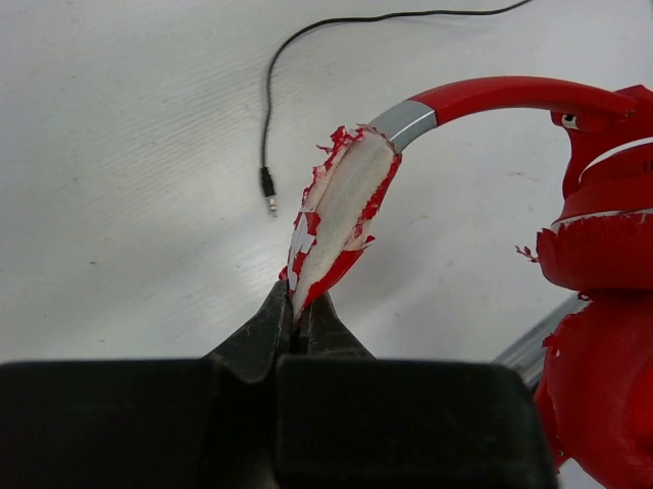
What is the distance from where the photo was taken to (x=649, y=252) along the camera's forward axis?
123mm

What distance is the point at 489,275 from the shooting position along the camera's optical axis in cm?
35.2

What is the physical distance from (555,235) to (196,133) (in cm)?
20.8

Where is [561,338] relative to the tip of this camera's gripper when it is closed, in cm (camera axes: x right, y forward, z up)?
(10.3, 0.9, -1.9)

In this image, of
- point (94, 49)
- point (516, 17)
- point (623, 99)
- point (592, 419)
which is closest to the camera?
point (623, 99)

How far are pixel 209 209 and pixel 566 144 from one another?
327 millimetres

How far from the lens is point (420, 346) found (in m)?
0.334

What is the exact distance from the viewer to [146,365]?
0.035m

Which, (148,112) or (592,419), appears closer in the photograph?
(592,419)

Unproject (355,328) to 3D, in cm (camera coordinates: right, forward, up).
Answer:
(2.8, 31.0, -6.2)

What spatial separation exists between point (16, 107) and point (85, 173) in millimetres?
47

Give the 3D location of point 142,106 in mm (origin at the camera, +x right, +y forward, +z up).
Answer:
(-107, 241, 86)

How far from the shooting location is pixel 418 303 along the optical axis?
1.076 feet

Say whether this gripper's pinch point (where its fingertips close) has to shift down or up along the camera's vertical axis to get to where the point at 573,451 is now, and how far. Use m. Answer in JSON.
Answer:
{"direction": "down", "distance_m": 0.062}

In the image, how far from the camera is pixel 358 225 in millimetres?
111

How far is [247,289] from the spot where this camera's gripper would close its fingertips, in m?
0.135

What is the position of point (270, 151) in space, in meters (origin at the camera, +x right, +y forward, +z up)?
(-0.032, 0.272, 0.066)

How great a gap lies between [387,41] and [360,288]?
0.185 m

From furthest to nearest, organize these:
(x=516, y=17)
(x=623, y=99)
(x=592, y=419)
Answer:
(x=516, y=17) > (x=592, y=419) > (x=623, y=99)

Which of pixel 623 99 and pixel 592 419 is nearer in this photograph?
pixel 623 99

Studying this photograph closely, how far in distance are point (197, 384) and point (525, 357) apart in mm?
403

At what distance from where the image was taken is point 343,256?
113mm

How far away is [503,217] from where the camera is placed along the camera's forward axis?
35.0 cm

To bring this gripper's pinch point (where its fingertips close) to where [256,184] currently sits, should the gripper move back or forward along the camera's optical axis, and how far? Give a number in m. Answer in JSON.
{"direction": "forward", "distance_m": 0.121}

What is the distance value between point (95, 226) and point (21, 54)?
0.328 feet

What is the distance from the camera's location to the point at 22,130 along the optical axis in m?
0.221

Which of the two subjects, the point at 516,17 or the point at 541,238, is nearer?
the point at 541,238
